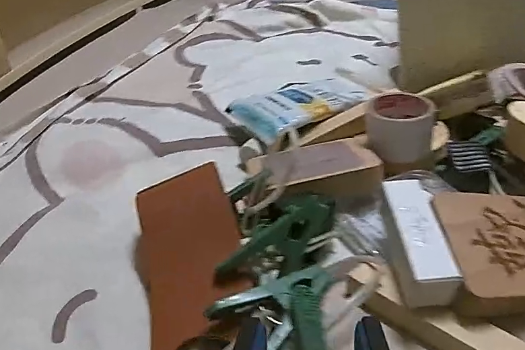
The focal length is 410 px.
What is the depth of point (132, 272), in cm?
19.4
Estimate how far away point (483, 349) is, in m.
0.14
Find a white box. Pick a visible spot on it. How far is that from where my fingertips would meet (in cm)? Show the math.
Where the fingertips would meet: at (305, 334), depth ~ 13.1 cm
White box: at (425, 268), depth ~ 15.5 cm
Forward = object depth - fingertip depth = 15.5 - 13.1 = 2.4 cm
Right of the fingertips ~ 4.6 cm
Down from the fingertips ~ -1.9 cm
Distance = sqrt(forward**2 + right**2 + down**2) = sqrt(2.4**2 + 4.6**2 + (-1.9)**2) = 5.5 cm
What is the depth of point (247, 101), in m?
0.30
